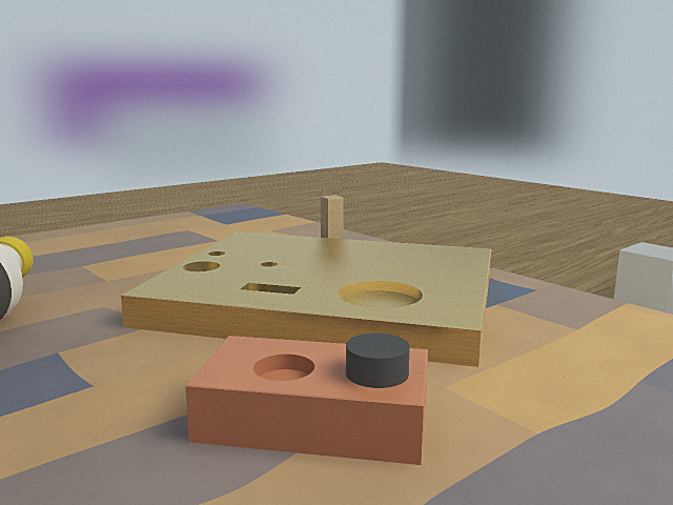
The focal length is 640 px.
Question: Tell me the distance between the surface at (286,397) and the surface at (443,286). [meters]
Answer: About 0.17 m.

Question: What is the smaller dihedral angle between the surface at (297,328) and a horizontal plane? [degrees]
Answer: About 90 degrees.

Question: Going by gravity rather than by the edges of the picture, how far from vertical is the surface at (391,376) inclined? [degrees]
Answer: About 0 degrees.

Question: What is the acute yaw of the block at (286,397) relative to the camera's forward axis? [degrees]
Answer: About 80 degrees.

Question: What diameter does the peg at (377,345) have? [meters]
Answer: About 0.03 m.

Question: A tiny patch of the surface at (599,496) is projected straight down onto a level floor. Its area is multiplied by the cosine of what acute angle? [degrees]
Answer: About 0 degrees.

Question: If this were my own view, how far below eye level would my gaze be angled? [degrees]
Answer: About 15 degrees.

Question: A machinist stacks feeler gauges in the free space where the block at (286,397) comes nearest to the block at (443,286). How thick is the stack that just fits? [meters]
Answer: About 0.04 m.

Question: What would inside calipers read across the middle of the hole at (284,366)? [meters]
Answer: About 0.03 m.

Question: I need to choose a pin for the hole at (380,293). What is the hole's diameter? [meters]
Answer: About 0.05 m.

